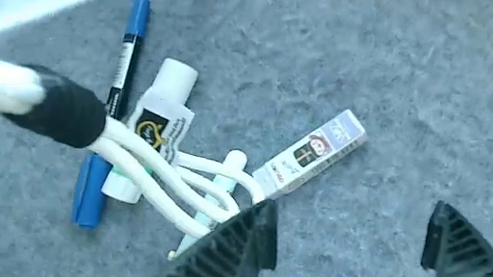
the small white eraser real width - 0.8 in
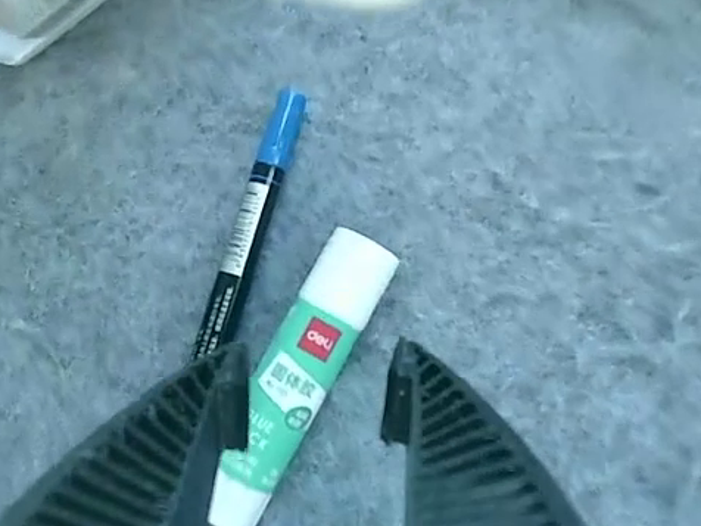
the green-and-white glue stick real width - 0.7 in
